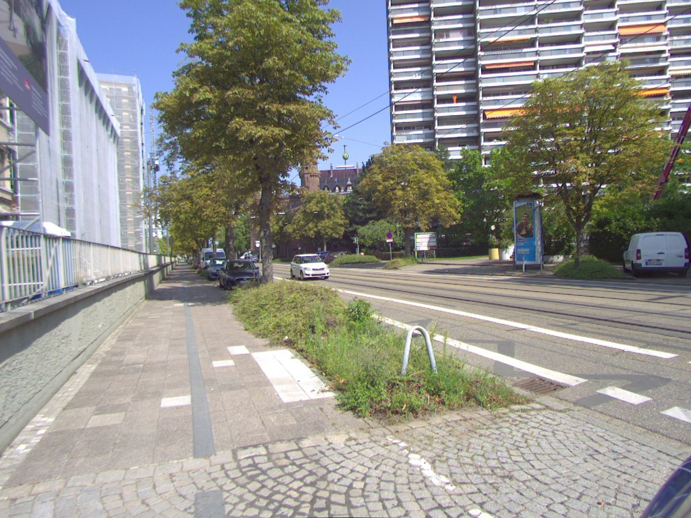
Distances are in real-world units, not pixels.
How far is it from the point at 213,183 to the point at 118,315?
13180 millimetres

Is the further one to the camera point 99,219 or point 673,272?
point 99,219

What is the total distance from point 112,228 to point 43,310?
207 feet

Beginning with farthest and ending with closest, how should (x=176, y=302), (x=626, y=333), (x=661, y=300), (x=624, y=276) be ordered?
(x=624, y=276)
(x=176, y=302)
(x=661, y=300)
(x=626, y=333)

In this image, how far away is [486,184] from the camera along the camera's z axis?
42.9 meters

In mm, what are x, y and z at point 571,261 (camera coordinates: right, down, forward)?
(10748, 101, 20346)

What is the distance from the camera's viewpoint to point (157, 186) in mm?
23499

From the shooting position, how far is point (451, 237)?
51.4 metres

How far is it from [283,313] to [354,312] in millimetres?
1343

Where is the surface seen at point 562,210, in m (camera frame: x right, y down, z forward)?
(13.77, -2.95, 27.09)

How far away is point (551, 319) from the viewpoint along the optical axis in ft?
27.3

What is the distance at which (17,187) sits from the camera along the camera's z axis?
28.2m

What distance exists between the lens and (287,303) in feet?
28.8

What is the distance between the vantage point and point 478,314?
9.33 metres

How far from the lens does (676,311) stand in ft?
27.7

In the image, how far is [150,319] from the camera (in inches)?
383

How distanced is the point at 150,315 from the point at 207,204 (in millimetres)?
11883

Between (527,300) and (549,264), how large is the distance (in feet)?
52.6

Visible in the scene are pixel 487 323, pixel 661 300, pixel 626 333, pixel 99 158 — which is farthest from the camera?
pixel 99 158

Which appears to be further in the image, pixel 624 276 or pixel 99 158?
pixel 99 158

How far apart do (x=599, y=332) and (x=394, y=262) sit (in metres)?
28.1

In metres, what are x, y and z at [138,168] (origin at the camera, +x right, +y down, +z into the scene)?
(-32.30, -13.61, 67.09)

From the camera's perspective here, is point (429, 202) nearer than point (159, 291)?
No
